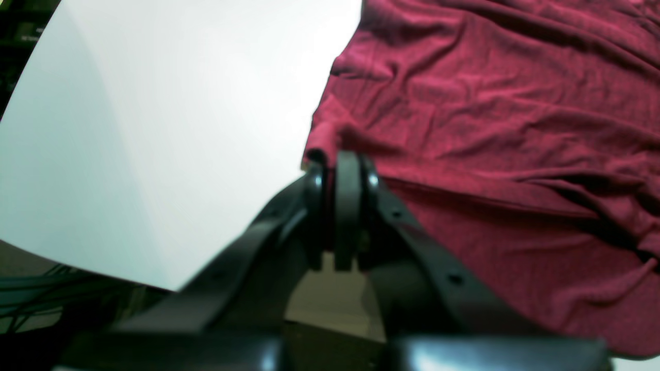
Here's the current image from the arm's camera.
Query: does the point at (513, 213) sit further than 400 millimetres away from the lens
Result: No
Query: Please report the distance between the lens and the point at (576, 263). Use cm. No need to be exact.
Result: 18
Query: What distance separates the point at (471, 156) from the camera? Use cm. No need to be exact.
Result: 20
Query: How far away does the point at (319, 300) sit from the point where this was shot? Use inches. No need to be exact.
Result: 7
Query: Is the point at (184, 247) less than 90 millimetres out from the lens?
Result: No
